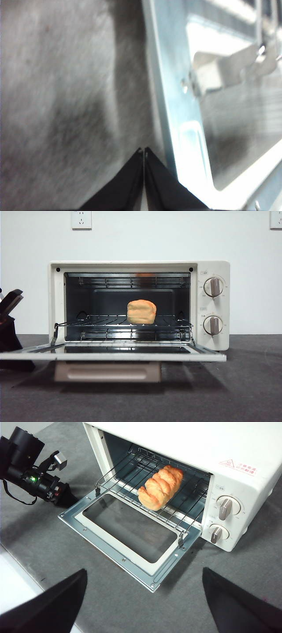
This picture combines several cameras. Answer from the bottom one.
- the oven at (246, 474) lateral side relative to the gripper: Right.
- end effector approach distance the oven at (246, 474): 17 cm.
